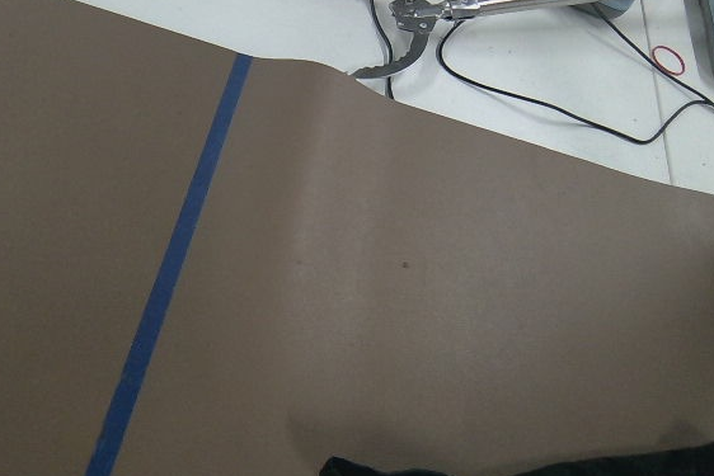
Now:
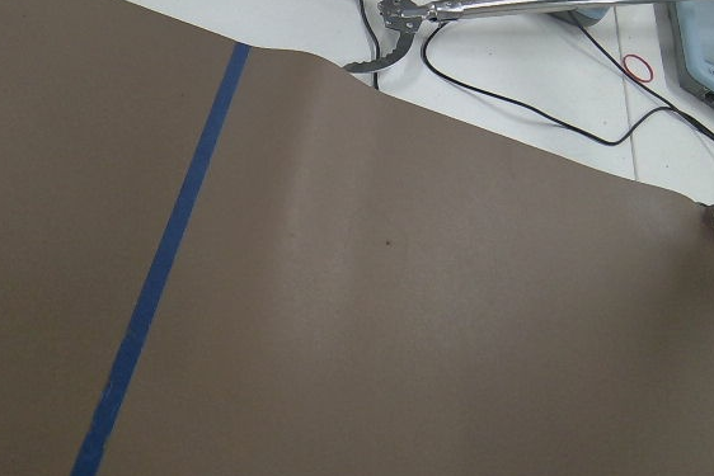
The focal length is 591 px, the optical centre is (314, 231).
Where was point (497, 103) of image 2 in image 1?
[519, 104]
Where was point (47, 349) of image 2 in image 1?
[36, 398]
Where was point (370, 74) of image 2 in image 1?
[383, 79]
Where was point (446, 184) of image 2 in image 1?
[467, 198]
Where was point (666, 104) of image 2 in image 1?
[700, 98]
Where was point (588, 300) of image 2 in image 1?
[627, 320]
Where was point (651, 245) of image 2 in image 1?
[693, 256]
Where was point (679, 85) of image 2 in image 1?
[713, 76]
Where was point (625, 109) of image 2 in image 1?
[656, 105]
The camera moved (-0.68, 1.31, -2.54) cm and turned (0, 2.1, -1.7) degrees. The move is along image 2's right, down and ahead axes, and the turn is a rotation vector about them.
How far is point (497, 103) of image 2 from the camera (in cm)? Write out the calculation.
Same point in image 1: (519, 104)
Lens distortion: small
With the camera's turn undone = (519, 104) rotated by (0, -2.1, 1.7) degrees = (499, 111)
Parallax in y = 111 − 103 = 8 px, too small to triangulate
Estimated depth ≈ 60.2 cm
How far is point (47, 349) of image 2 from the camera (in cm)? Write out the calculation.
Same point in image 1: (36, 398)
Lens distortion: small
With the camera's turn undone = (36, 398) rotated by (0, -2.1, 1.7) degrees = (4, 392)
Parallax in x = 4 − 47 = -43 px
Pixels from centre = 4 − 314 = -310 px
Depth = (focal length × move right − pixels from centre × move ahead) / parallax = (591 × (-0.68) − (-310) × (-2.54)) / (-43) = (-401.88 − 787.4) / (-43) = -1189.28 / (-43) = 27.7 cm
